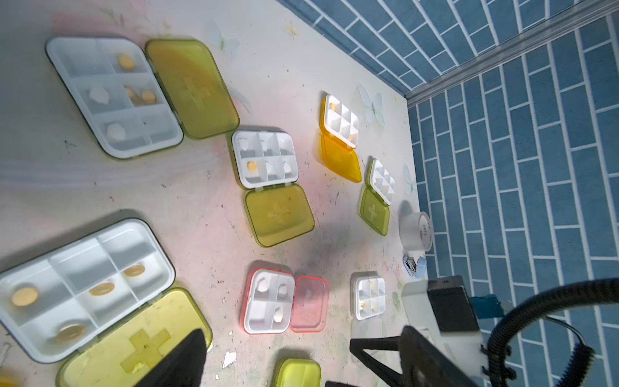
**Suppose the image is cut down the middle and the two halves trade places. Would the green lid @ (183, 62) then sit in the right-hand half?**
yes

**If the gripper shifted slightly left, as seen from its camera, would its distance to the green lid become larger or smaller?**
smaller

